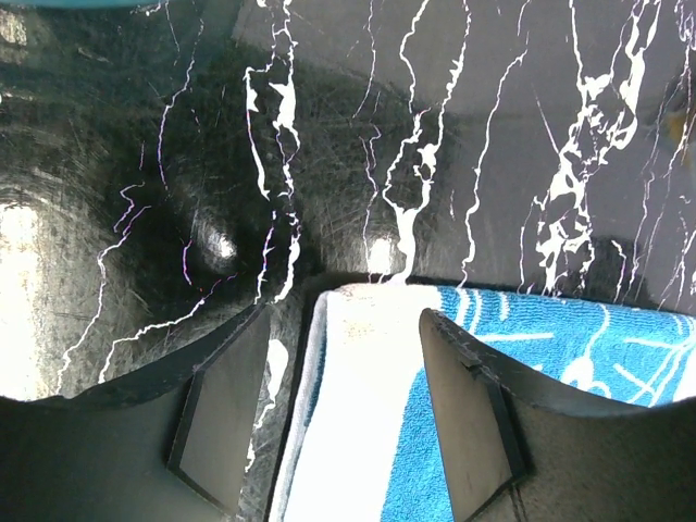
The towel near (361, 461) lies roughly 0.080 m from the fingertips.
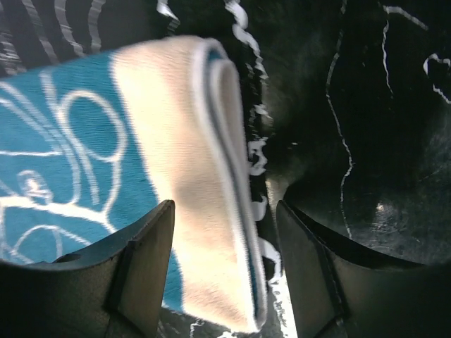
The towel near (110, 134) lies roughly 0.078 m from the fingertips.
